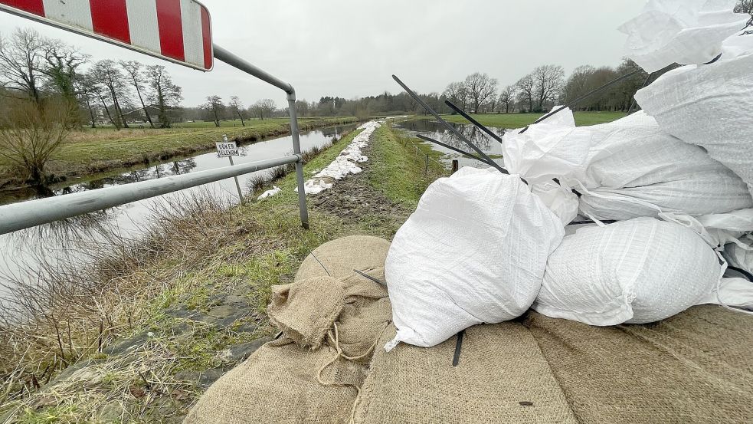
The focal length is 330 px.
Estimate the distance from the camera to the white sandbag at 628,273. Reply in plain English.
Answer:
The distance between the lens and the white sandbag at 628,273 is 0.609 meters.
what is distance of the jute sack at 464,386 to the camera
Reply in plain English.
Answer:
Relative to the camera, the jute sack at 464,386 sits at a depth of 0.584 meters.
